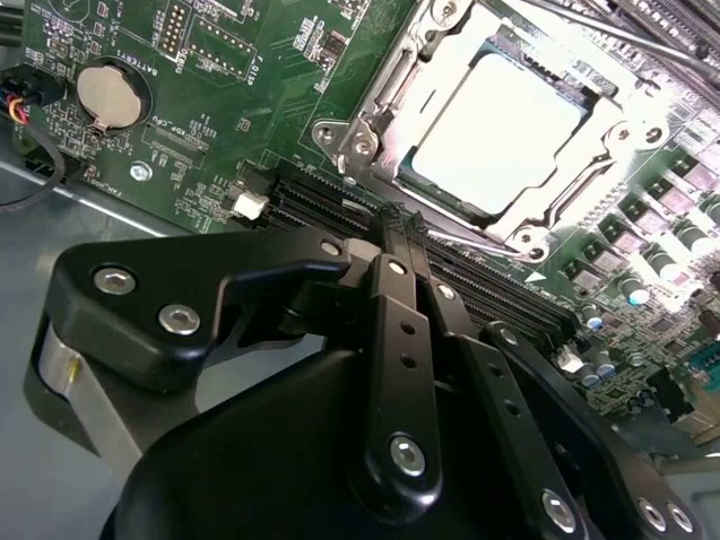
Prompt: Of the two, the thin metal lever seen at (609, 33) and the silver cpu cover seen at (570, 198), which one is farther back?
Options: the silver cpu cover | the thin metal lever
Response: the silver cpu cover

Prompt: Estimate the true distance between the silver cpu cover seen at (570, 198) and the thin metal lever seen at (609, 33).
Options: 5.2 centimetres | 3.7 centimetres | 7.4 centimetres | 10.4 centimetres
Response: 5.2 centimetres

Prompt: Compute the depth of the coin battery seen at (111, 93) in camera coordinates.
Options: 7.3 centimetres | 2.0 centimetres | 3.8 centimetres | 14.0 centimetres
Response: 14.0 centimetres

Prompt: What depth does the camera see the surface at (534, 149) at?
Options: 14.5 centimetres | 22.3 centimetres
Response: 14.5 centimetres

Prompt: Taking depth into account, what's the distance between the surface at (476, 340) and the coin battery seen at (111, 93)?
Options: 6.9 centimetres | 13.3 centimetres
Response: 13.3 centimetres

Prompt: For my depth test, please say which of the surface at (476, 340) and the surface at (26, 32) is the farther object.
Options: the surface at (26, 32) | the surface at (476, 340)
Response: the surface at (26, 32)

